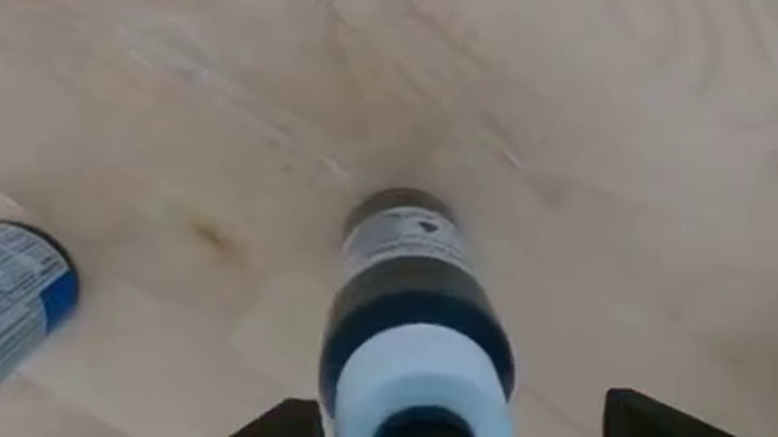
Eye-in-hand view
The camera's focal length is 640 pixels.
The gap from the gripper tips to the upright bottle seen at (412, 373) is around 2.3 cm.
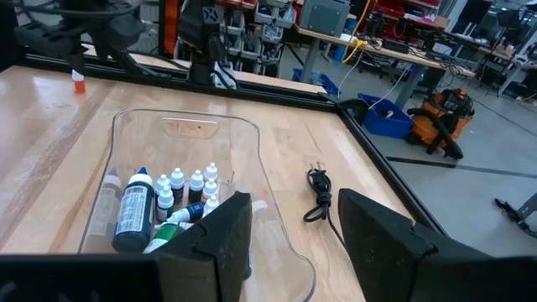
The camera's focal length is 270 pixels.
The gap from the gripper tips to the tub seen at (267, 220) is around 26.6 cm.
